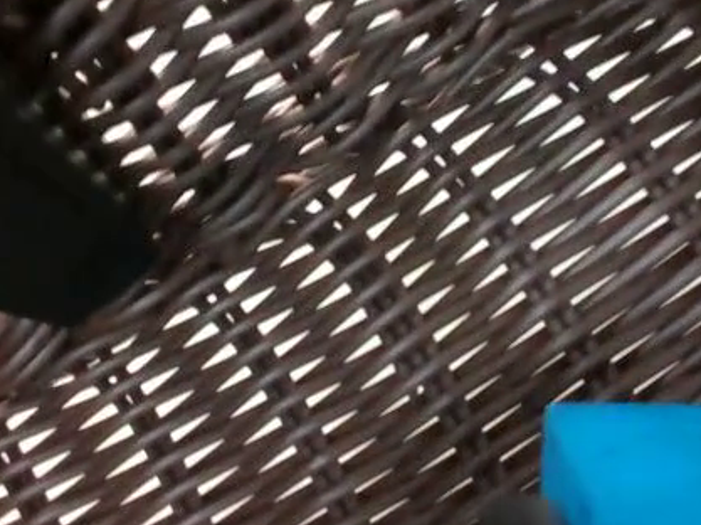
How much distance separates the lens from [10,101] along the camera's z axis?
149mm

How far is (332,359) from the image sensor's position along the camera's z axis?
22.7cm

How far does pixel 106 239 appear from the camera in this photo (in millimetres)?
173

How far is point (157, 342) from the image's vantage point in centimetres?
23.6

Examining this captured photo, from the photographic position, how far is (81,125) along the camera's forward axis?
19.5 centimetres
